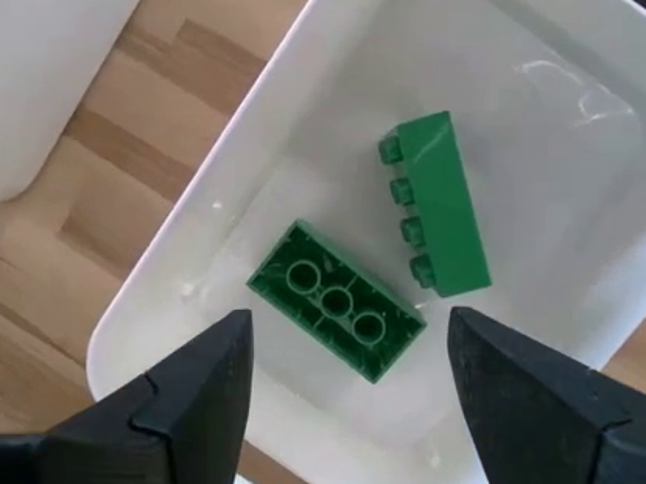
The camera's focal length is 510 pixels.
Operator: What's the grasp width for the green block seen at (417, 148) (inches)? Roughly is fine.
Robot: around 1 inch
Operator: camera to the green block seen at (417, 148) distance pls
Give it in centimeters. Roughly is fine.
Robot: around 18 centimeters
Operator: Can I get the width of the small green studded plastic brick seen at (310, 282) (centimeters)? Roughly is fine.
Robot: around 3 centimeters
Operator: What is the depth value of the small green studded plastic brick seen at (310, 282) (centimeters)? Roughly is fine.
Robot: around 20 centimeters
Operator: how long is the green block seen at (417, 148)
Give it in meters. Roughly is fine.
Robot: around 0.07 meters
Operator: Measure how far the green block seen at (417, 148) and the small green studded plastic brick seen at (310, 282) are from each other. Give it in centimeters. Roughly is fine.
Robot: around 7 centimeters
